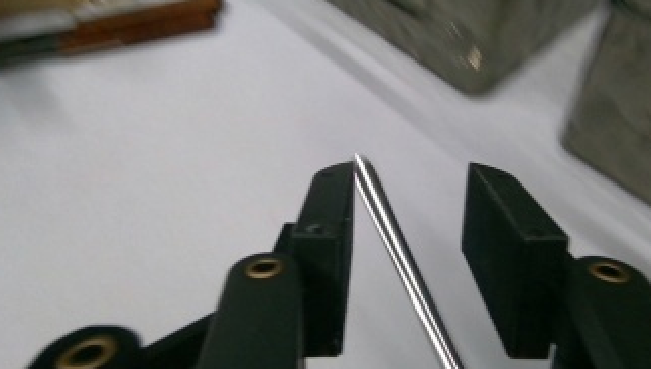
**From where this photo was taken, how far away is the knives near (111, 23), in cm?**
I'd estimate 29.0 cm.

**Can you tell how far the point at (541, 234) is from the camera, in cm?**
It's roughly 6.9 cm from the lens.

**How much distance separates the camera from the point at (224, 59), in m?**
0.263 m, roughly.

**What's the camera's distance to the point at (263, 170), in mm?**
Somewhere near 212 mm.

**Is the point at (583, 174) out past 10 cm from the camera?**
Yep

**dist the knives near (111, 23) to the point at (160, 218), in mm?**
157 mm

